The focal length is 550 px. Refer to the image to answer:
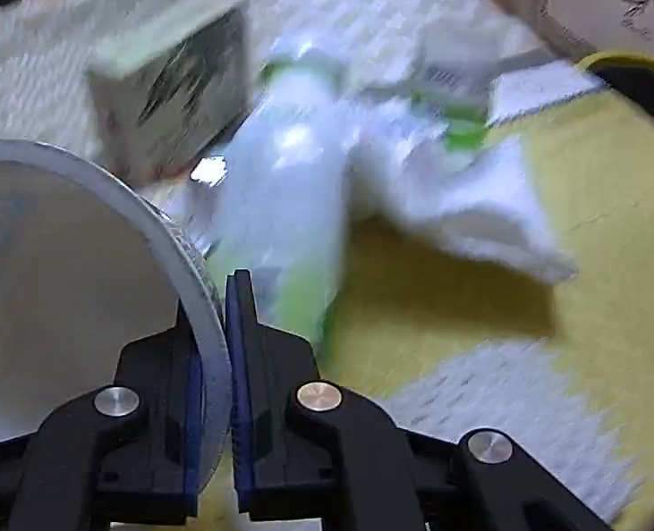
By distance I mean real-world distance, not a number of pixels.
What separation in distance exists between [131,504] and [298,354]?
0.040 meters

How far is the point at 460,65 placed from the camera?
0.873ft

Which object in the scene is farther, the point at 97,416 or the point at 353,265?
the point at 353,265

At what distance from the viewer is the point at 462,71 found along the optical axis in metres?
0.267

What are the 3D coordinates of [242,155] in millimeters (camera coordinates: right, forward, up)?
(-32, 205, 42)

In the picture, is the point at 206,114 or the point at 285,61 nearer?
the point at 285,61

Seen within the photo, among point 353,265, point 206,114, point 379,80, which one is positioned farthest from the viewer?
point 379,80

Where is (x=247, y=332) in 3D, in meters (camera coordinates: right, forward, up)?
(-0.014, 0.097, -0.012)

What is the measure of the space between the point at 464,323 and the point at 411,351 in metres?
0.030

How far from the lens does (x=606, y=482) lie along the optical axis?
191 millimetres

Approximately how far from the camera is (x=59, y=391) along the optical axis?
130mm

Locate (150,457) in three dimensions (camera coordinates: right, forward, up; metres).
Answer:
(-0.023, 0.071, -0.028)

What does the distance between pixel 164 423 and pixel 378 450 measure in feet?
0.102

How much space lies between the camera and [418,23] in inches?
17.43

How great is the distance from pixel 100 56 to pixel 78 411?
0.216 metres

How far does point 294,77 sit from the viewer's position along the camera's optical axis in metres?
0.229

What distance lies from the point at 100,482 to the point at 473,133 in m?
0.271

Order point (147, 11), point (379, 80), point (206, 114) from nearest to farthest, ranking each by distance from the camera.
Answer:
point (206, 114), point (379, 80), point (147, 11)

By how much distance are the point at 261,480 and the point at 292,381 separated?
0.071 ft

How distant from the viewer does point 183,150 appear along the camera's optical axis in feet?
0.991

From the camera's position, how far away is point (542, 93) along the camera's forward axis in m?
0.376

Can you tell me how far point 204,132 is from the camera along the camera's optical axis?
31.4cm

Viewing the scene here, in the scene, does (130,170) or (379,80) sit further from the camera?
(379,80)
